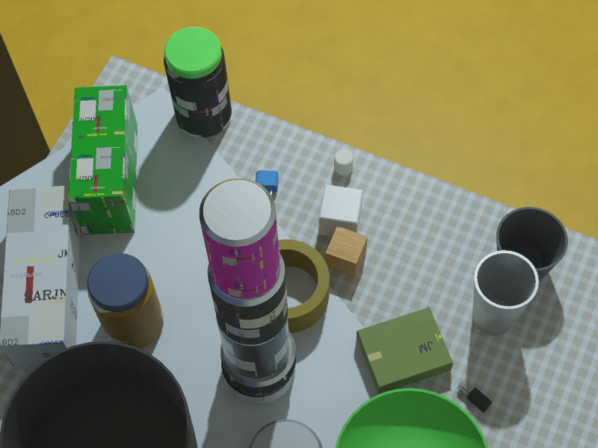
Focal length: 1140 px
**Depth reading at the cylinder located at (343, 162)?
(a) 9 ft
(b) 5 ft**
(b)

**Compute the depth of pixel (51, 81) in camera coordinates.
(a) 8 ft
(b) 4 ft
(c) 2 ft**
(a)

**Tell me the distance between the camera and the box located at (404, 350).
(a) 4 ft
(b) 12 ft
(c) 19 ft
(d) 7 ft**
(a)

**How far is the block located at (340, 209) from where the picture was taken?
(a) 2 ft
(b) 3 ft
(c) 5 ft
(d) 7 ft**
(c)

